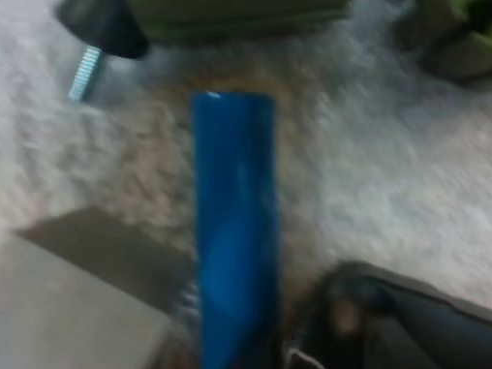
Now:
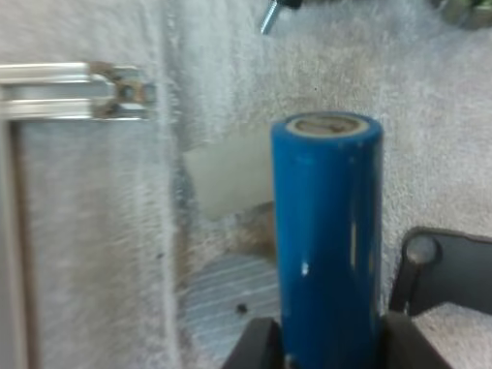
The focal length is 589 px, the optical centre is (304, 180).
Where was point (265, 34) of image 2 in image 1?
[84, 102]
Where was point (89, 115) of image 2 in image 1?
out of view
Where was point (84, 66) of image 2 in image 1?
out of view
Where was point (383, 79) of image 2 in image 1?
[319, 183]
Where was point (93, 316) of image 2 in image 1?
out of view
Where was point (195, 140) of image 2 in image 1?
out of view
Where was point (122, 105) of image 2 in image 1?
out of view
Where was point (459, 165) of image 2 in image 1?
hidden
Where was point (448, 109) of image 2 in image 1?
[441, 234]
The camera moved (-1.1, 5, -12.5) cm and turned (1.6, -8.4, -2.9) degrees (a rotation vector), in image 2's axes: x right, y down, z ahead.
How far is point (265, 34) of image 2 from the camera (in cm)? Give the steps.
Same point in image 1: (84, 102)
Lens distortion: small
With the camera's turn undone = (84, 102) rotated by (-1.6, 8.4, 2.9) degrees = (182, 113)
Shift in x = 182 - 265 = -83 px
Pixels from centre = 182 - 304 = -122 px
Depth = (focal length · move right - pixels from centre · move ahead) / shift = (589 · (-1.1) - (-122) · (-12.5)) / (-83) = (-647.9 - 1525) / (-83) = -2172.9 / (-83) = 26.2 cm
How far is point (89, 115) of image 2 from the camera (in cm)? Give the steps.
Same point in image 1: out of view, so can't triangulate
Depth by eye ≈ 25.8 cm
